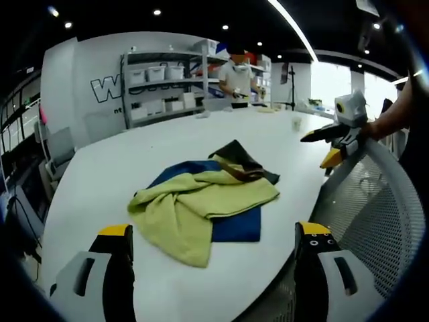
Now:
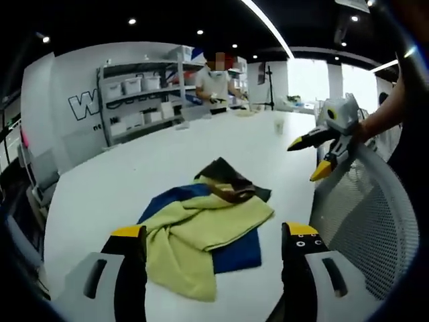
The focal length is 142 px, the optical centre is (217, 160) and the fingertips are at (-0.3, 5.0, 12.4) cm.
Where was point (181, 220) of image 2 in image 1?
[190, 189]
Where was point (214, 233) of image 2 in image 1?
[218, 204]
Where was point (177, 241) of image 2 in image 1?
[182, 207]
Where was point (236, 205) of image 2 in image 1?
[244, 183]
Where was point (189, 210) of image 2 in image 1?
[199, 183]
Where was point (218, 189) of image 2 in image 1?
[229, 167]
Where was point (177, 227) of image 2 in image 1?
[185, 195]
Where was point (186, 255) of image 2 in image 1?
[188, 220]
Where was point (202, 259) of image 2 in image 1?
[202, 225]
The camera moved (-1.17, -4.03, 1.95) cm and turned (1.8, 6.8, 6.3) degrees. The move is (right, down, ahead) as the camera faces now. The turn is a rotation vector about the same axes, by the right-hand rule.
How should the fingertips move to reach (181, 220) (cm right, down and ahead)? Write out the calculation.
Match in image 1: (190, 189)
Lens distortion: too large to triangulate
Estimated depth ~ 25.9 cm
Right of the camera ~ -7.0 cm
Down from the camera ~ 12.0 cm
Offset = (right, down, depth) - fingertips = (-7.0, 12.0, 25.9) - (-0.3, 5.0, 12.4) = (-6.7, 7.0, 13.5) cm
Between the fingers? no
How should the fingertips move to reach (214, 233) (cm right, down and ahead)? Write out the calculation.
Match in image 1: (218, 204)
Lens distortion: too large to triangulate
Estimated depth ~ 23.0 cm
Right of the camera ~ -0.5 cm
Down from the camera ~ 13.0 cm
Offset = (right, down, depth) - fingertips = (-0.5, 13.0, 23.0) - (-0.3, 5.0, 12.4) = (-0.2, 8.0, 10.6) cm
Between the fingers? no
